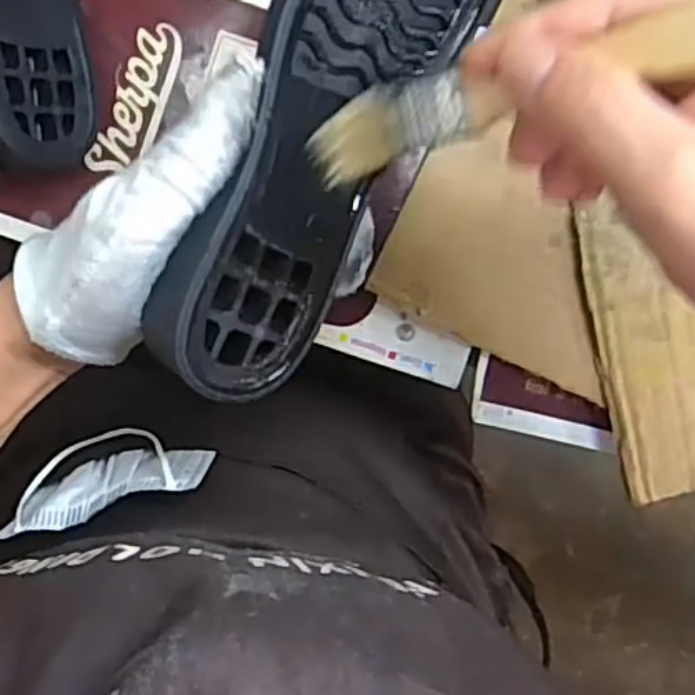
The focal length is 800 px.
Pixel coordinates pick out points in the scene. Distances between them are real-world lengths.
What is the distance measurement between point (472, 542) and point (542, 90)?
0.329 meters

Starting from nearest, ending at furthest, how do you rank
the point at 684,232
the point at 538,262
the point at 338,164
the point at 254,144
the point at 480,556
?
the point at 684,232, the point at 254,144, the point at 338,164, the point at 538,262, the point at 480,556

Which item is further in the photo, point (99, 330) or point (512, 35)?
point (99, 330)

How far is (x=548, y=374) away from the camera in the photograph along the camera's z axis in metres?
0.416

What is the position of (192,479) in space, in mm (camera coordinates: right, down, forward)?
(-68, 57, 346)

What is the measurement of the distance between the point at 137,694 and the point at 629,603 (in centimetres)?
122.5

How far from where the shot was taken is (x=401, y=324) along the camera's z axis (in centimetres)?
40.6

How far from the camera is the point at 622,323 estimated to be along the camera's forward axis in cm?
40.4

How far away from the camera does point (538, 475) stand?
126.3 cm

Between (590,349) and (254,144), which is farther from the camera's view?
(590,349)

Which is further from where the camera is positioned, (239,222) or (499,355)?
(499,355)

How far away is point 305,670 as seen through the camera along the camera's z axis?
19.5 centimetres

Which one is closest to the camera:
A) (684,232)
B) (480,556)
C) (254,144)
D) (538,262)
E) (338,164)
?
(684,232)

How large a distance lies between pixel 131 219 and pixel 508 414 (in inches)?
9.74

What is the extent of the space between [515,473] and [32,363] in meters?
1.067

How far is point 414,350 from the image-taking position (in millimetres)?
406

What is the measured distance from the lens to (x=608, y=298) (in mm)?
402

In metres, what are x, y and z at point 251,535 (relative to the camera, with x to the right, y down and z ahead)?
(-0.042, 0.081, 0.347)

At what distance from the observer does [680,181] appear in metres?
0.201

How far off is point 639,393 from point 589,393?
0.077ft

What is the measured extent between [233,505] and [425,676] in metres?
0.171

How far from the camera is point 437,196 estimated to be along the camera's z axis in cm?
38.6

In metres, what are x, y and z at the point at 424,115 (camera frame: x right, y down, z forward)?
(0.024, -0.073, 0.252)
